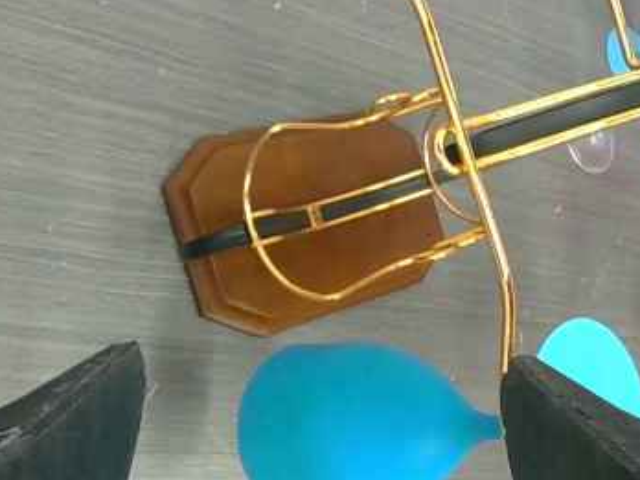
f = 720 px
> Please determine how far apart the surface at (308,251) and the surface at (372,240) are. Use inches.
Straight line: 2.3in.
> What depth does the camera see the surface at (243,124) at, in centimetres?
I'd estimate 51.3cm.
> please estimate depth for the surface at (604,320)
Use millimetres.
Looks like 673mm.
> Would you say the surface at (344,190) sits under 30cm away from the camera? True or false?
false
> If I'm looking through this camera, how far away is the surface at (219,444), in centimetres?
Roughly 45.8cm from the viewpoint.
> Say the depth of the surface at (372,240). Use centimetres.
Estimated at 53.5cm.
